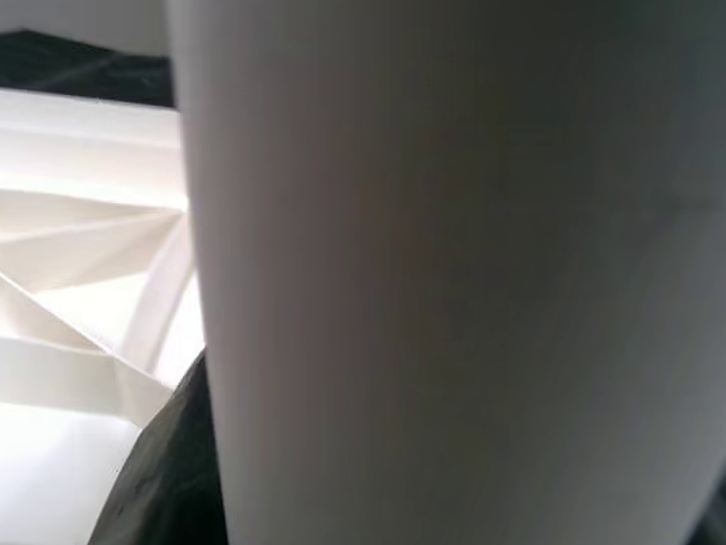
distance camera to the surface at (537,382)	5.4cm.
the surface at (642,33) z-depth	4.5cm.
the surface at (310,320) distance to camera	5.4cm.
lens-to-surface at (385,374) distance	5.6cm.
